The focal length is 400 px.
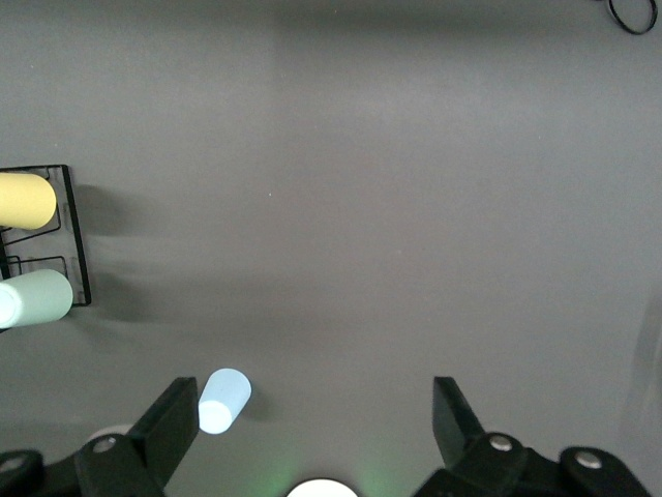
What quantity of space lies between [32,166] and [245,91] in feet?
1.144

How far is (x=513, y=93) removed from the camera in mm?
562

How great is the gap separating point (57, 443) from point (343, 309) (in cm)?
57.6

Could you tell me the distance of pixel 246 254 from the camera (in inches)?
24.59

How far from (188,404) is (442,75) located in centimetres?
55.3

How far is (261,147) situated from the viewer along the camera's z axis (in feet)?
1.929

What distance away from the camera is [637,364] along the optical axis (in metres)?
0.648

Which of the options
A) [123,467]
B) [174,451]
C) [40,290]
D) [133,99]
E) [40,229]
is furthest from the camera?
[40,229]

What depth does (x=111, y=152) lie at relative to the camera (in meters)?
0.596

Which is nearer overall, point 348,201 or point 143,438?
point 143,438

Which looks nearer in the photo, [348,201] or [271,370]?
[348,201]

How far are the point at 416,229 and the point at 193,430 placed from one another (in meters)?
0.505

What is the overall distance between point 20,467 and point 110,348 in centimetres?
65.6

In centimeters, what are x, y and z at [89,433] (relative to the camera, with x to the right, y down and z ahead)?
(-43.5, 32.6, 70.5)

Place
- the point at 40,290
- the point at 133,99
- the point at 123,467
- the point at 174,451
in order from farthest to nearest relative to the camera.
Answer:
the point at 133,99, the point at 40,290, the point at 174,451, the point at 123,467

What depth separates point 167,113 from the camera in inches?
22.88

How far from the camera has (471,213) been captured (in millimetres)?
602

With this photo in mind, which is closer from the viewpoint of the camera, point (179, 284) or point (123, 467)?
point (123, 467)

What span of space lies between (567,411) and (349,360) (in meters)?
0.381

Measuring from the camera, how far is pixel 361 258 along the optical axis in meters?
0.621

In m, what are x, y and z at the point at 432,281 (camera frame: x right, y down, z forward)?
(0.155, 0.049, 0.626)

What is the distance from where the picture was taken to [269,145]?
0.587 meters

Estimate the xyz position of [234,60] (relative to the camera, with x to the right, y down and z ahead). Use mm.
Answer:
(-141, -268, 563)
